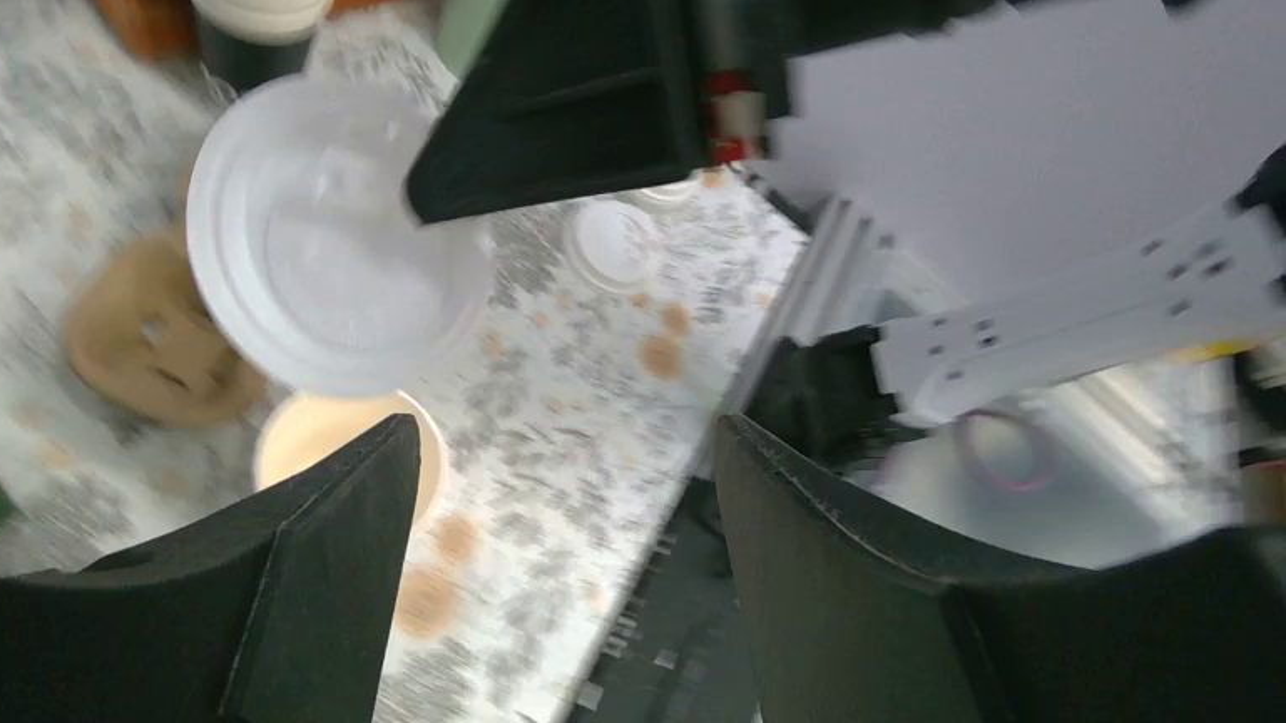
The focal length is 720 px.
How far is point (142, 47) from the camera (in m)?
0.49
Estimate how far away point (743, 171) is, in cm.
76.1
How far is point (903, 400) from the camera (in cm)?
43.8
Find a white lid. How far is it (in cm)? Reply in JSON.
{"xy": [343, 288], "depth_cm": 21.1}
